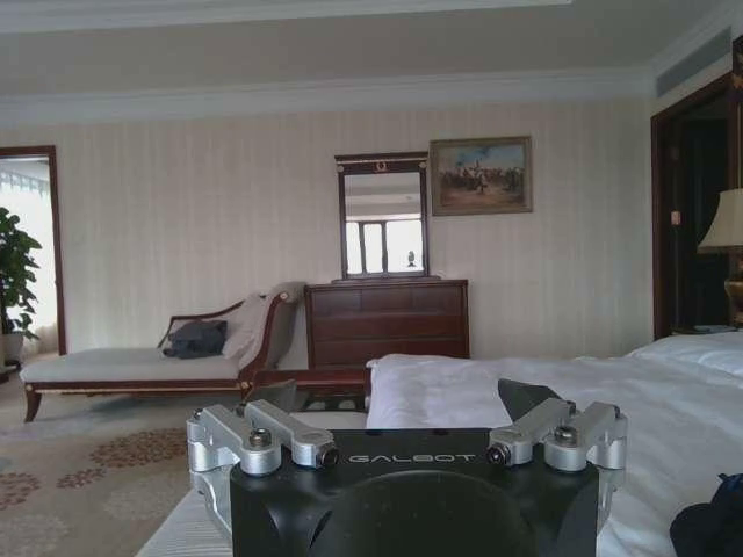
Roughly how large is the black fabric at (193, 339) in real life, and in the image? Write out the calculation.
Real size ≈ 38.0 cm
Endpoints: (170, 339), (224, 339)
Size in pixels = 224 - 170 = 54 px
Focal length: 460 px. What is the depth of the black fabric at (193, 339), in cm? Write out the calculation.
Depth = focal length * real size / size in pixels = 460 * 38.0 / 54 = 323.7 cm
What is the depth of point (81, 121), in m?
3.718
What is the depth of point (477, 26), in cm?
287.1
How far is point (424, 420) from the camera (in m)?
1.071
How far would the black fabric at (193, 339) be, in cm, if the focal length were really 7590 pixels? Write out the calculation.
Depth = focal length * real size / size in pixels = 7590 * 38.0 / 54 = 5341.1 cm
